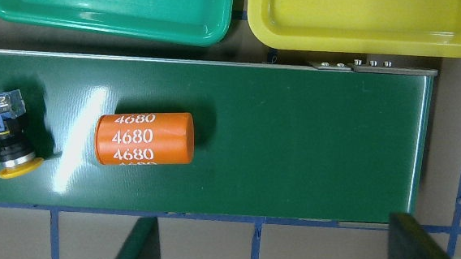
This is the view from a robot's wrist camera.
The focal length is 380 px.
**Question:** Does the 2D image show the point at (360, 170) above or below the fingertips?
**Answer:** In the 2D image, the point at (360, 170) is above the fingertips.

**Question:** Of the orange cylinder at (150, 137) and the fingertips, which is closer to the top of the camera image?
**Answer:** The orange cylinder at (150, 137) is closer to the top edge than the fingertips.

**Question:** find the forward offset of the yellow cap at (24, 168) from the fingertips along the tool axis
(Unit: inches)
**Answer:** The along-axis distance from the fingertips to the yellow cap at (24, 168) works out to 7.5 in.

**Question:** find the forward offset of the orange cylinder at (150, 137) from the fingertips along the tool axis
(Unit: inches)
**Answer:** The along-axis distance from the fingertips to the orange cylinder at (150, 137) works out to 6.7 in.

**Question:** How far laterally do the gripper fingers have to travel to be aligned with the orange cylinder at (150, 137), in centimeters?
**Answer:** With respect to the gripper tips, the lateral displacement of the orange cylinder at (150, 137) is 9.4 cm to the left.

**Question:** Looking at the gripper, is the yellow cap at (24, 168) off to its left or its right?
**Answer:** With the gripper as reference, the yellow cap at (24, 168) sits to the left.

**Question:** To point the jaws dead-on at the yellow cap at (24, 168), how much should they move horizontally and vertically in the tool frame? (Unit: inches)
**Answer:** The alignment correction needed for the yellow cap at (24, 168) in the tool frame is 8.6 in to the left and 1.4 in down.

